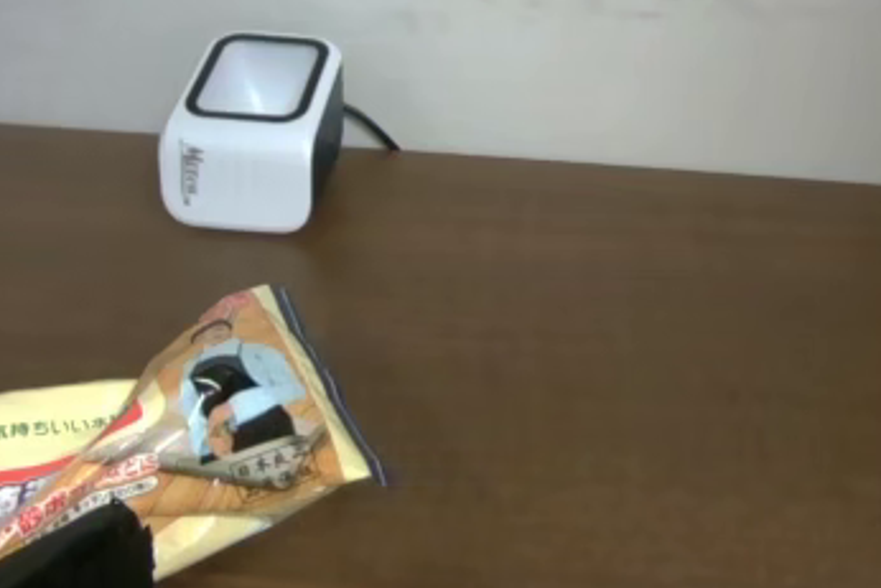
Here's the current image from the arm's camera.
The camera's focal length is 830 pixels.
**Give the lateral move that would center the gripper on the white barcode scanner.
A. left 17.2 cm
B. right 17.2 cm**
A.

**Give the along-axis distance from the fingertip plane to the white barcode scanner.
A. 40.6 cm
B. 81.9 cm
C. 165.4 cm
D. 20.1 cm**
A.

